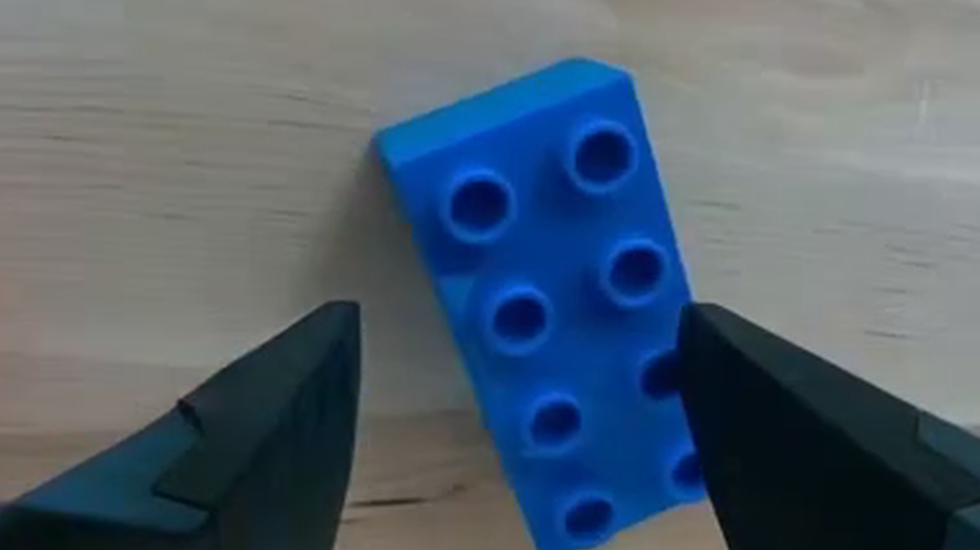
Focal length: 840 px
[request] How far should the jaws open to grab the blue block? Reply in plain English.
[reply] The width of the blue block is 3.2 cm.
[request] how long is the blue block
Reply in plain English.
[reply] In real life, the blue block is about 6.5 cm long.
